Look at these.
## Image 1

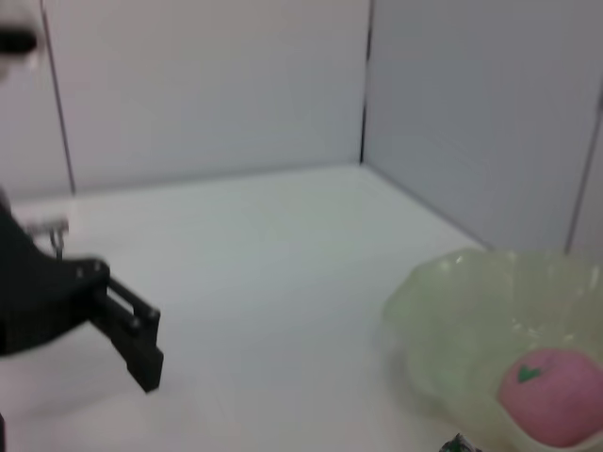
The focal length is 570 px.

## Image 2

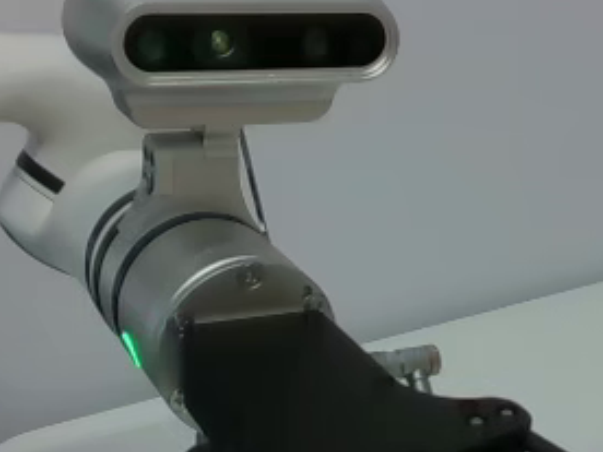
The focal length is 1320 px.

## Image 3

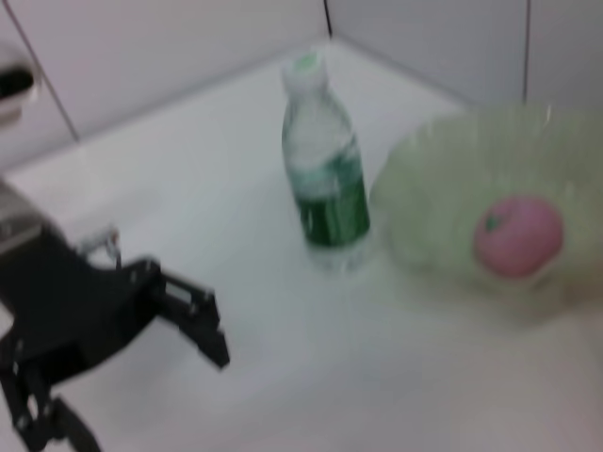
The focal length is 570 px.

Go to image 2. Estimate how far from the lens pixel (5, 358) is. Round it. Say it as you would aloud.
thirty-four inches

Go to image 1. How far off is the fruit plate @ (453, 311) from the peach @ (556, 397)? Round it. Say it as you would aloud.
five inches

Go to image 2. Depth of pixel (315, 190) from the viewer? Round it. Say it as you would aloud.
thirty-four inches

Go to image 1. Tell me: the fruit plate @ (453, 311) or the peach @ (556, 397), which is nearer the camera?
the peach

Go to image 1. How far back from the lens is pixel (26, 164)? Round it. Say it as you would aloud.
twenty-eight inches

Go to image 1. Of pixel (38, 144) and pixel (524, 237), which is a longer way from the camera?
pixel (38, 144)

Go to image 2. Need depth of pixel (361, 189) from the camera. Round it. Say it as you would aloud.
thirty-four inches

